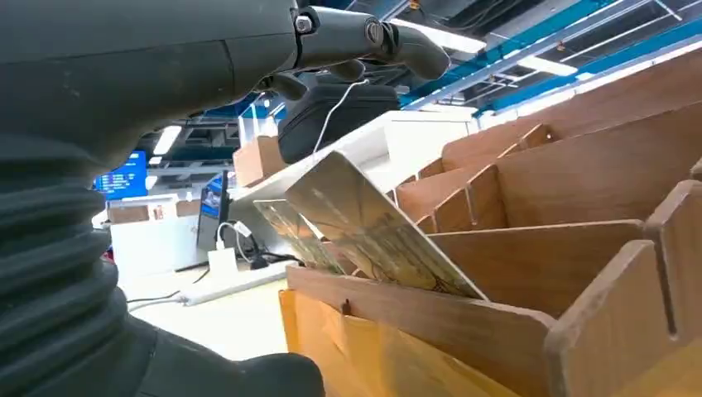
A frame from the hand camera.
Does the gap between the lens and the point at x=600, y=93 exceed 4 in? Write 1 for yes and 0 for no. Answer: 1
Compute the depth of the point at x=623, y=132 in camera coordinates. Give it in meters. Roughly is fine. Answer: 0.15
